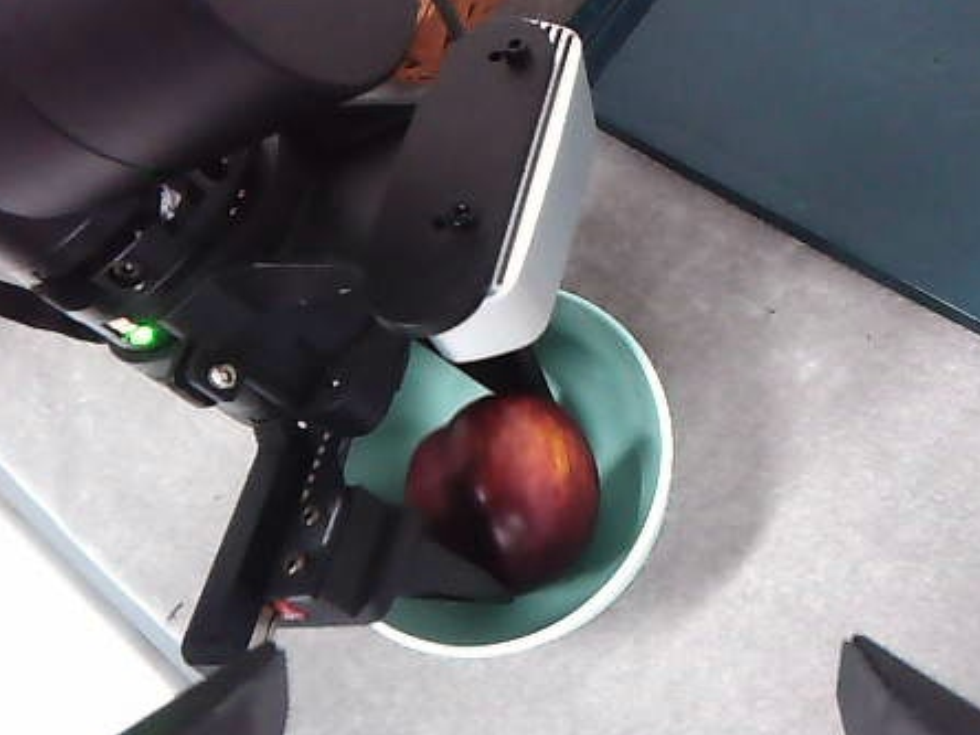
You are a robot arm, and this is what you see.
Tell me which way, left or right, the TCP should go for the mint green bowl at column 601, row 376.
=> right
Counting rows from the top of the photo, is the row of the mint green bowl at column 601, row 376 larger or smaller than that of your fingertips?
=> smaller
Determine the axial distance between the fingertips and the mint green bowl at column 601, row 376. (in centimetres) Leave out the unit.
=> 20.3
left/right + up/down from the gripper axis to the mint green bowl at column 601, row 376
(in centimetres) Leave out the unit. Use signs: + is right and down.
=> [1.2, 2.7]
